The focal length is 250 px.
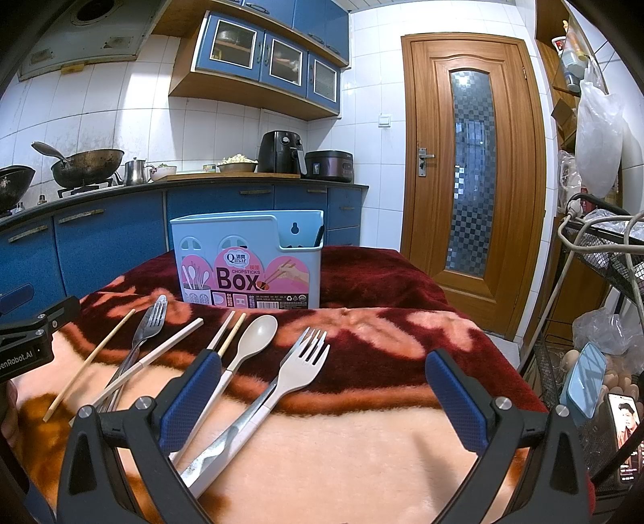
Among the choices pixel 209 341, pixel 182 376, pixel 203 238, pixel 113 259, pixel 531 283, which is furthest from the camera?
pixel 531 283

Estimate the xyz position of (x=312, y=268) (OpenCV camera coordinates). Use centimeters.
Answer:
(-1.1, -1.3, 27.4)

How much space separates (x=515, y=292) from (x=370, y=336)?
4.496 ft

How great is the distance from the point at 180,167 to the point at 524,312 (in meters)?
2.061

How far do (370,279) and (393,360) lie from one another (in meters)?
0.187

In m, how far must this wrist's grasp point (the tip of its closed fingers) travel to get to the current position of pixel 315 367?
0.060

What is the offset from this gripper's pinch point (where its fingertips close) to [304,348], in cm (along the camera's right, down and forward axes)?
(-1.6, 1.9, 6.8)

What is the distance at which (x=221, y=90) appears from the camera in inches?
35.63

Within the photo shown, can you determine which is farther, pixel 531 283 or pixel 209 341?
pixel 531 283

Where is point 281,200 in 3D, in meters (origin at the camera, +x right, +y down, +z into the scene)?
(-0.175, -0.341, 1.013)

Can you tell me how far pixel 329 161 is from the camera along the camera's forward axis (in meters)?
1.355

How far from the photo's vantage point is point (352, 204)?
1470 mm

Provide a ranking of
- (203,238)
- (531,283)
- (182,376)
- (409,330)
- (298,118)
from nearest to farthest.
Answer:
1. (182,376)
2. (409,330)
3. (203,238)
4. (531,283)
5. (298,118)

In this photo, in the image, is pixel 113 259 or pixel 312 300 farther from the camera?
pixel 113 259

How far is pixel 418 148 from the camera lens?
1.242 m

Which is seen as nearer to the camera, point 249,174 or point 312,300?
point 312,300

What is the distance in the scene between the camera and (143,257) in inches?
23.82

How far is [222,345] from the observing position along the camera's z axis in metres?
0.194

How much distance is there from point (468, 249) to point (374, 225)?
0.625m

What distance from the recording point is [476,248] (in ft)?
3.998

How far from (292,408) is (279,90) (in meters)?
1.421

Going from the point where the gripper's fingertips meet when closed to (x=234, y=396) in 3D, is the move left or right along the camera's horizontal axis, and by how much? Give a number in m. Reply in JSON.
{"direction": "left", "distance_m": 0.061}

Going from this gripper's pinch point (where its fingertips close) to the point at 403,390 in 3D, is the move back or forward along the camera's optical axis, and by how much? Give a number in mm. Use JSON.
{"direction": "forward", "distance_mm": 29}

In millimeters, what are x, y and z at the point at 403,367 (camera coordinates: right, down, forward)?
(64, 70, 182)

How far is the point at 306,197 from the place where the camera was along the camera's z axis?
1128mm

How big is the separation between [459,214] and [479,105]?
702mm

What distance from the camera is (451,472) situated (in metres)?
0.089
